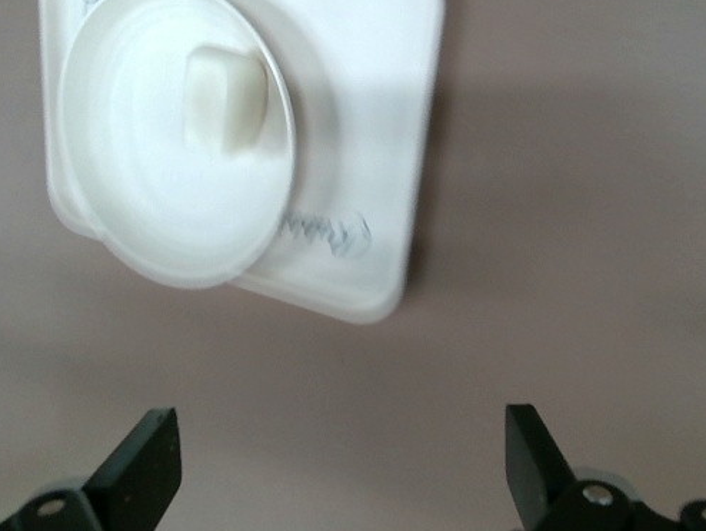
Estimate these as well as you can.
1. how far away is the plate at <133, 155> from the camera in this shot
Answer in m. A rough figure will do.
0.41 meters, roughly.
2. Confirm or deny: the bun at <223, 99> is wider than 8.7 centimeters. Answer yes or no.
No
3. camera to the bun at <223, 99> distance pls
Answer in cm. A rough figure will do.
Maybe 35 centimeters.
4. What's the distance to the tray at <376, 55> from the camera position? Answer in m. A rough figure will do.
Roughly 0.32 meters.
